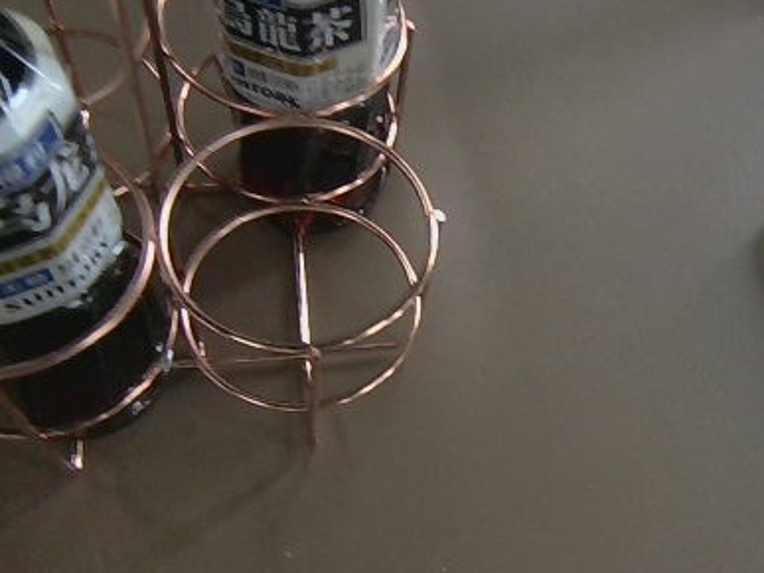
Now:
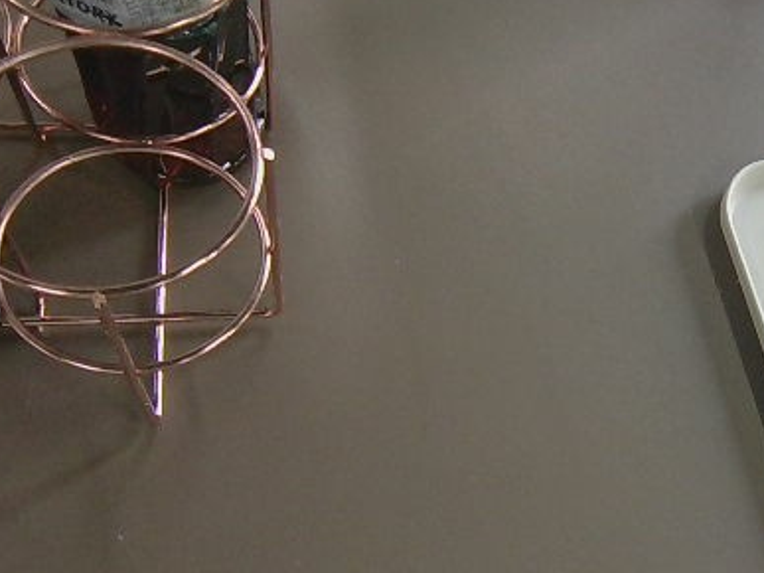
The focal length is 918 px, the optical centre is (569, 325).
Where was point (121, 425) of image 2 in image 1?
[280, 453]
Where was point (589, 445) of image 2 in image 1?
[694, 450]
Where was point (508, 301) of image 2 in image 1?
[611, 322]
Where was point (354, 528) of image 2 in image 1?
[496, 535]
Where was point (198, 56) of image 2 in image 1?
[359, 126]
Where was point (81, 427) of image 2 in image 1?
[253, 456]
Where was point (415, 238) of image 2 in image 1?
[524, 268]
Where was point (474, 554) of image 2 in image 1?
[603, 553]
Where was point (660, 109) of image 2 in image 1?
[730, 135]
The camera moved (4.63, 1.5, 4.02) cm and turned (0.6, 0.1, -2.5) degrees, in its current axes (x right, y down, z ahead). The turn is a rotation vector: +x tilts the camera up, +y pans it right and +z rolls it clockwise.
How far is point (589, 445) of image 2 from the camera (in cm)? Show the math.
Match in image 1: (694, 450)
Lens distortion: small
Corrected for the turn = (694, 450) rotated by (-0.6, -0.1, 2.5) degrees = (687, 465)
Disparity in x = 687 - 589 = 98 px
Pixels from centre = 687 - 569 = 118 px
Depth = (focal length · move right - pixels from centre · move ahead) / disparity = (918 · 4.63 - 118 · 4.02) / 98 = (4250.34 - 474.36) / 98 = 3775.98 / 98 = 38.5 cm
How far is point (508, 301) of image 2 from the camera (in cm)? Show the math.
Match in image 1: (611, 322)
Lens distortion: small
Corrected for the turn = (611, 322) rotated by (-0.6, -0.1, 2.5) degrees = (609, 333)
Disparity in x = 609 - 508 = 101 px
Pixels from centre = 609 - 569 = 40 px
Depth = (focal length · move right - pixels from centre · move ahead) / disparity = (918 · 4.63 - 40 · 4.02) / 101 = (4250.34 - 160.8) / 101 = 4089.54 / 101 = 40.5 cm
